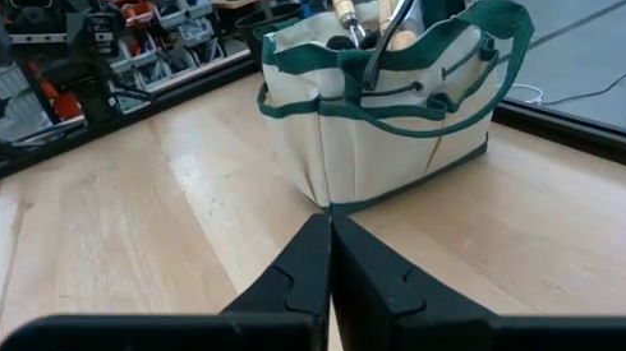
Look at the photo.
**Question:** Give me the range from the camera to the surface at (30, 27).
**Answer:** 461 mm.

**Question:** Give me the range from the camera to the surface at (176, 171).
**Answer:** 500 mm.

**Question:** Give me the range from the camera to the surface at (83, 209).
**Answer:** 471 mm.

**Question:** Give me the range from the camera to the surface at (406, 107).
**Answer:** 288 mm.

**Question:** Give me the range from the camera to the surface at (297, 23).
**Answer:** 379 mm.

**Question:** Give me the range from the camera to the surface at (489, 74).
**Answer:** 303 mm.

